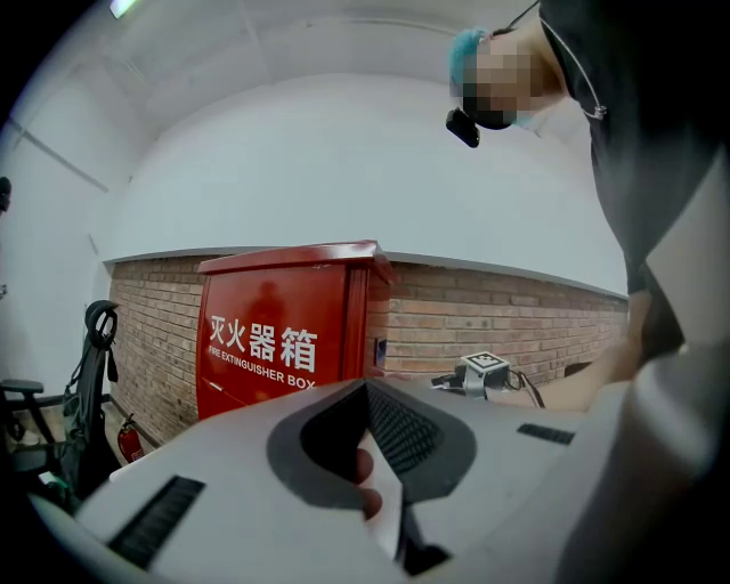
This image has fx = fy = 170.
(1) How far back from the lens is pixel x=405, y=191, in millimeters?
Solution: around 603 mm
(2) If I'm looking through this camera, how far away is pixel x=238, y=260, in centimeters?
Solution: around 22 cm
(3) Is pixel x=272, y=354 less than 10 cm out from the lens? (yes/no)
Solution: no
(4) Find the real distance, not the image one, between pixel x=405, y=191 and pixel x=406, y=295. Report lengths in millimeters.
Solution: around 420 mm
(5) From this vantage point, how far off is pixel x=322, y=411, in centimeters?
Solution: around 7 cm
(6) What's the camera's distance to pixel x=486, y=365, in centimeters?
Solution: around 23 cm
